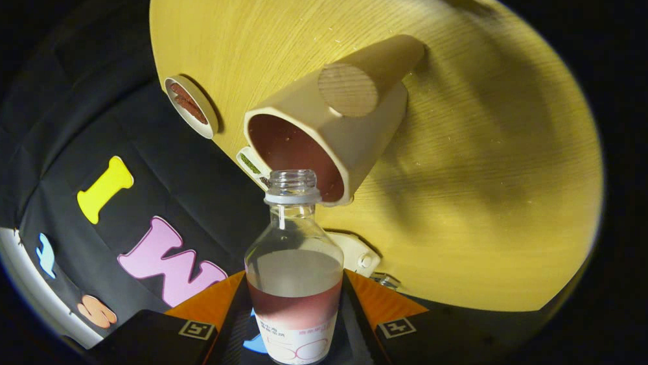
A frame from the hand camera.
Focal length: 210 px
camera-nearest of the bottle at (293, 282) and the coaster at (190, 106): The bottle
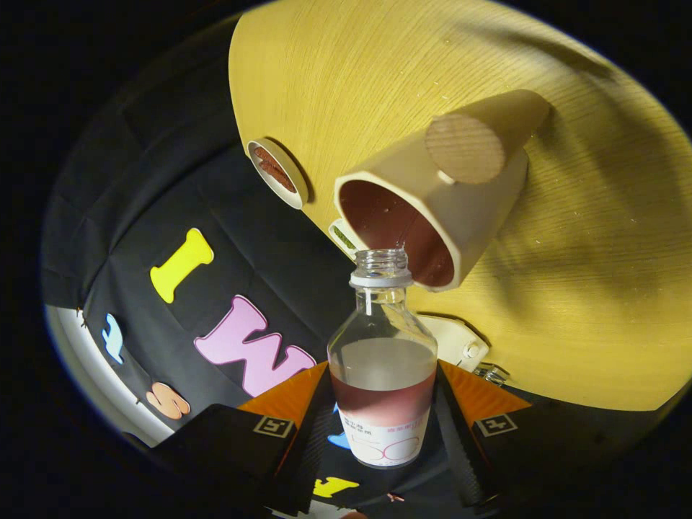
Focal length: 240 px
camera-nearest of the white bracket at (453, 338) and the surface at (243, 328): The white bracket at (453, 338)
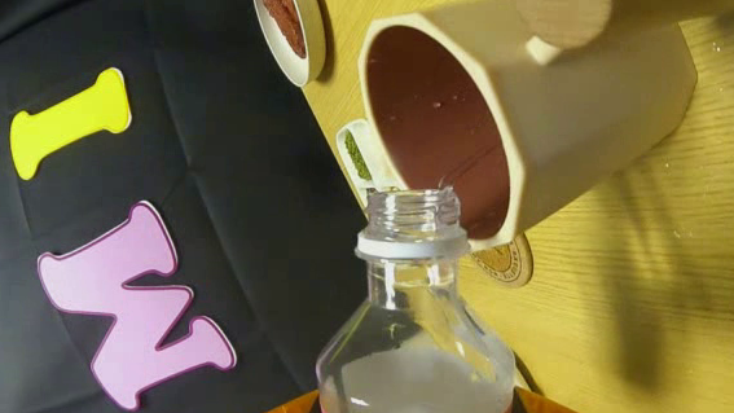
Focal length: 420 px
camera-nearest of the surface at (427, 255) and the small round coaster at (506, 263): The surface at (427, 255)
